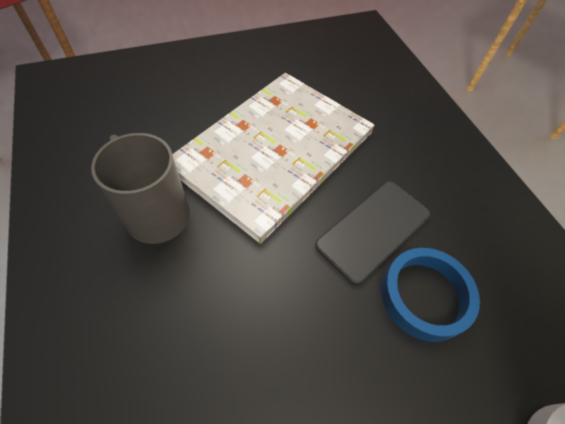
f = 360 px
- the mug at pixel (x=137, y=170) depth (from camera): 0.413 m.
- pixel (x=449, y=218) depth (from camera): 0.457 m.
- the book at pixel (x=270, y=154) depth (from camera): 0.476 m.
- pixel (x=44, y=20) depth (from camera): 1.686 m.
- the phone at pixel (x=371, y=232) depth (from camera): 0.432 m.
